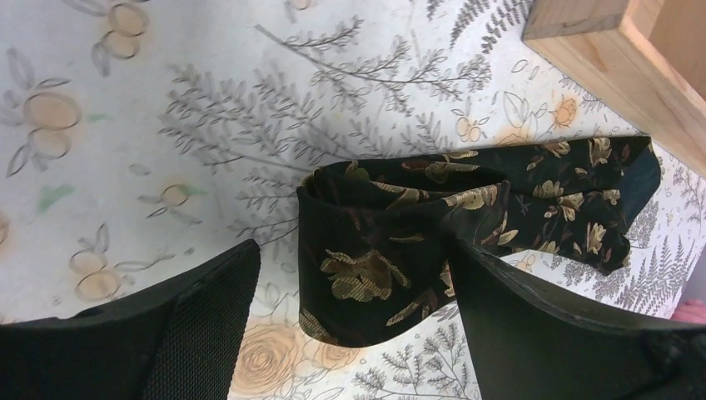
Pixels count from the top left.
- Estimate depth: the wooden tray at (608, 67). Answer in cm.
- 19 cm
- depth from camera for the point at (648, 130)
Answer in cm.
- 26 cm
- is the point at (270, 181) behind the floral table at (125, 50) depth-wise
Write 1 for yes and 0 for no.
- 1
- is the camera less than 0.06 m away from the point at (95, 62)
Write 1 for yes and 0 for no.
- 0
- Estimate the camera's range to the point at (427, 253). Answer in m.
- 0.14 m
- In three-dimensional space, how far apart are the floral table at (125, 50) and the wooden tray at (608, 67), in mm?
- 221 mm
